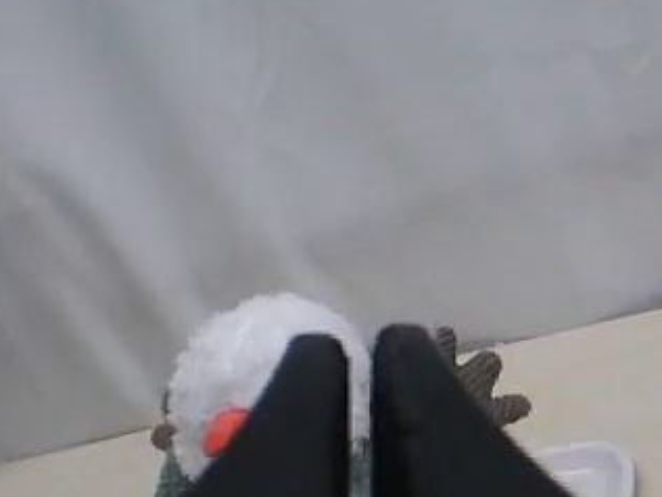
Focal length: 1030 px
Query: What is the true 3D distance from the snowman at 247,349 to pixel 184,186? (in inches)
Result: 13.0 inches
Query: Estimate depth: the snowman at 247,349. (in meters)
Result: 0.488 meters
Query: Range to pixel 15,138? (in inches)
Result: 31.4 inches
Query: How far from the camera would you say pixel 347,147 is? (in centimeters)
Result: 74.2 centimeters
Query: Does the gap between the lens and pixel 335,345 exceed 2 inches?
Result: yep
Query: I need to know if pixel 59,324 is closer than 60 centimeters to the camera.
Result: nope
